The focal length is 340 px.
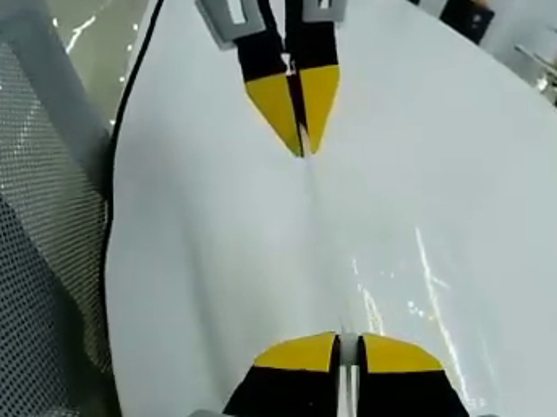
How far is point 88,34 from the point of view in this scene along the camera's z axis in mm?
1937

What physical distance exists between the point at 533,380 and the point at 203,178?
327 mm

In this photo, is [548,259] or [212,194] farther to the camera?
[548,259]

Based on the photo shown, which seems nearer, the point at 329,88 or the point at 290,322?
the point at 329,88

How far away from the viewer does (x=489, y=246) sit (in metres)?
0.30

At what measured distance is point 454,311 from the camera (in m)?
0.24

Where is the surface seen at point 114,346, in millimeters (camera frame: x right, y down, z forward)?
(-100, 83, 175)

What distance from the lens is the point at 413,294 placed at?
248 millimetres

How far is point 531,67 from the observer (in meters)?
1.79

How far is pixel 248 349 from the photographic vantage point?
0.643 feet

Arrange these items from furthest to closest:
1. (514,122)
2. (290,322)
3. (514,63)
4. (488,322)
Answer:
(514,63) → (514,122) → (488,322) → (290,322)

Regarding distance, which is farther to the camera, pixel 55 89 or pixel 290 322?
pixel 55 89

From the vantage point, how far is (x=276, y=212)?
0.28m

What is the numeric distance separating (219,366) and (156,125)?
0.23 meters

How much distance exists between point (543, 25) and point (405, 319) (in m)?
2.60

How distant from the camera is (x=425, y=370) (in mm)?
81

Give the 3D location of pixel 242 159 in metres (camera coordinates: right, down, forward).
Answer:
(-0.034, -0.044, 0.308)

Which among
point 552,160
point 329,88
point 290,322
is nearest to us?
point 329,88

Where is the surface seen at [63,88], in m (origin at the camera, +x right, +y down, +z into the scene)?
(-0.210, -0.102, 0.265)

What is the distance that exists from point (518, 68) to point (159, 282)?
2613 millimetres

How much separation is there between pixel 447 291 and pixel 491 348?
0.06 m

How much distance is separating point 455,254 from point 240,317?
0.671 feet

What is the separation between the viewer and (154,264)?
0.717 ft
